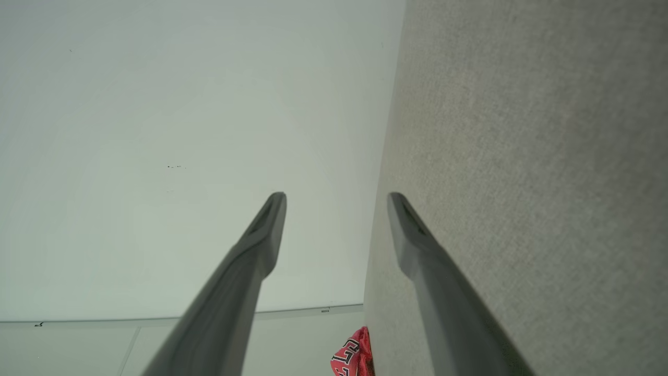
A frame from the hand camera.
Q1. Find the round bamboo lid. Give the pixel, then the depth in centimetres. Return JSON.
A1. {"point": null, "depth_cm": null}

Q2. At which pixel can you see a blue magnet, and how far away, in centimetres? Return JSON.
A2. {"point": null, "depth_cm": null}

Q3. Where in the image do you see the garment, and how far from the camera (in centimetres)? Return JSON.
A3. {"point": [355, 357], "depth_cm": 56.5}

